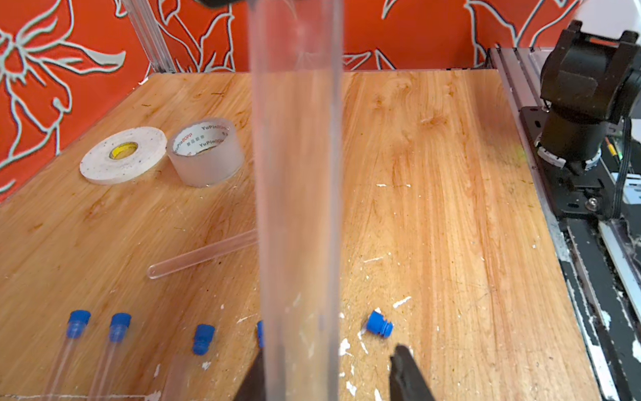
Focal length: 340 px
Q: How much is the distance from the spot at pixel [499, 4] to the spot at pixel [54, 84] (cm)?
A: 79.2 centimeters
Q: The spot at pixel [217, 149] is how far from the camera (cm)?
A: 45.9 centimeters
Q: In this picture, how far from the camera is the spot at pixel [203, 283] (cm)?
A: 37.3 centimeters
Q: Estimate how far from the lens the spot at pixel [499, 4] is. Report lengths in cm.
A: 58.0 centimeters
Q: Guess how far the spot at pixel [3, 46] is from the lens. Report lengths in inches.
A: 20.6 inches
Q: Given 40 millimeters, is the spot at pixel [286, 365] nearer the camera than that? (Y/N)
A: N
